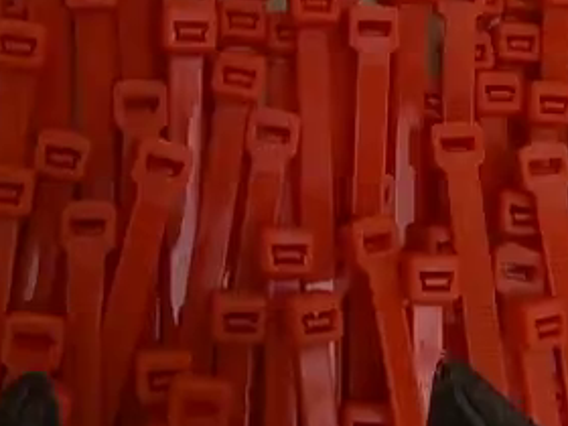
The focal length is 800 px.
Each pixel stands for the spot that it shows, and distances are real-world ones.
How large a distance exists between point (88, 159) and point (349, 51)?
0.051 m

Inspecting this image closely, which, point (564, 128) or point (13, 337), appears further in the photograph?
point (564, 128)

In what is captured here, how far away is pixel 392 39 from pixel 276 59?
0.84 inches

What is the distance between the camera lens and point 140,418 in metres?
0.132

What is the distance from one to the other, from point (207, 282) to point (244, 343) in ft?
0.038

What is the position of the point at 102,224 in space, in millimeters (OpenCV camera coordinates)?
(-31, 2, 133)

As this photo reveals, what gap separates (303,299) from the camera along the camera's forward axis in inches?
5.33

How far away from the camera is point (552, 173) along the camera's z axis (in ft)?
0.485

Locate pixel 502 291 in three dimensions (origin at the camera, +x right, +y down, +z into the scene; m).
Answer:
(0.039, 0.013, 0.145)

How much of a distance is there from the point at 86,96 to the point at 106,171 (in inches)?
0.53

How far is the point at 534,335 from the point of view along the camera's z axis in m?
0.139

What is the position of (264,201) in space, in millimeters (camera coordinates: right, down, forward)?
(-3, -2, 139)

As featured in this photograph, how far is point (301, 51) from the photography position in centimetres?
14.3

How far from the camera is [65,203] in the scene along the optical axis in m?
0.132

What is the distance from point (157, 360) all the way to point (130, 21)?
0.058m

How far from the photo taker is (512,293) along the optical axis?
14.5 cm

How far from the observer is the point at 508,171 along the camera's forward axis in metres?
0.150

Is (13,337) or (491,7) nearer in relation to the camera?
(13,337)

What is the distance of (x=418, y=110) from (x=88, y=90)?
60 millimetres

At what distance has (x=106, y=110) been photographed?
13.5 centimetres
